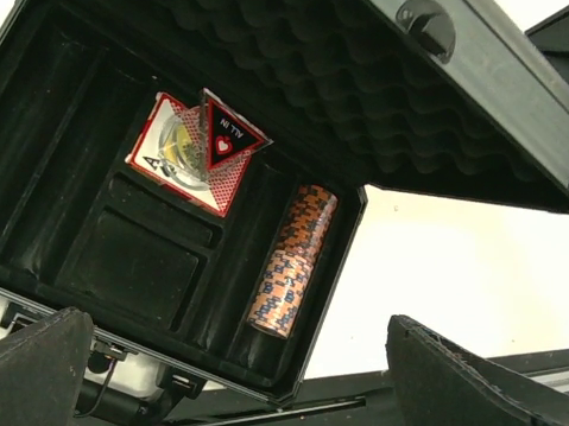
Of the case at (384,72) and the triangle at (233,135), the one closer to the gripper's fingertips is the case.
